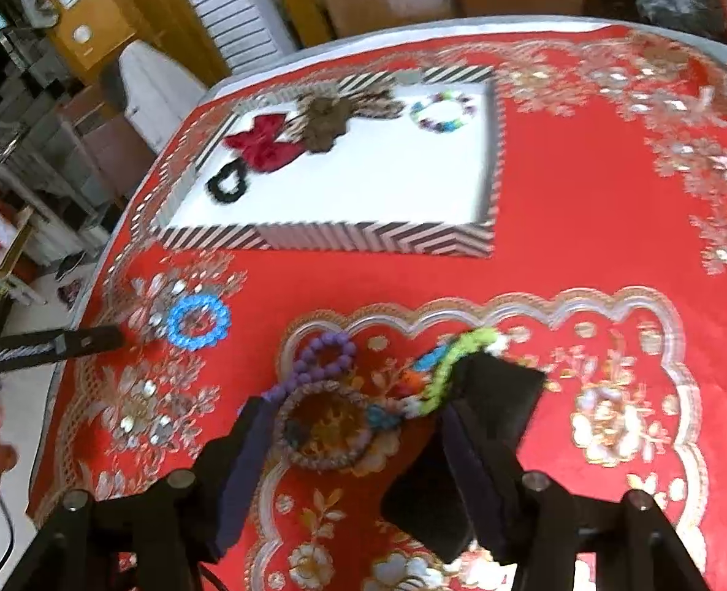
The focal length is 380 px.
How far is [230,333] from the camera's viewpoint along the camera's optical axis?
0.926ft

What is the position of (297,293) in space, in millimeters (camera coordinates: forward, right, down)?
(282, -50, -1)

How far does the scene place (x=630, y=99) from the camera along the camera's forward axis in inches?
11.73

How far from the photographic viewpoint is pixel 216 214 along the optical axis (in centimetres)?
36.8

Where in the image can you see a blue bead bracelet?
(197, 320)

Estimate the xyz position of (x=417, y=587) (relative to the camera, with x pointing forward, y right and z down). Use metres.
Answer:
(0.156, 0.031, 0.157)

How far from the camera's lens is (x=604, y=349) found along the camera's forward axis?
194mm

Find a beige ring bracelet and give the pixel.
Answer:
(324, 428)

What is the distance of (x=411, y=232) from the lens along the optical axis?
0.24 m

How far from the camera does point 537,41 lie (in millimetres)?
403

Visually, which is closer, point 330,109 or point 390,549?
point 390,549

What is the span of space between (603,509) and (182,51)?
1366 millimetres

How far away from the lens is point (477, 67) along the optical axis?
32.3 cm

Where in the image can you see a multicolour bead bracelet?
[444, 113]

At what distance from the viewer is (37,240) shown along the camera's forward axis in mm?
1960

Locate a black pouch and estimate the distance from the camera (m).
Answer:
(502, 393), 0.177 m

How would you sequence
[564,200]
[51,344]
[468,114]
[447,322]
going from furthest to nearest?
[468,114], [564,200], [447,322], [51,344]

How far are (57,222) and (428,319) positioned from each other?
8.142ft

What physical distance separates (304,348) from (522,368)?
0.14 metres

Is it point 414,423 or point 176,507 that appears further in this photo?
point 414,423

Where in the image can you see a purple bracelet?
(320,358)

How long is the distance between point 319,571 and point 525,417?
145mm

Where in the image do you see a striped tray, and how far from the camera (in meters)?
(370,237), 0.262 meters
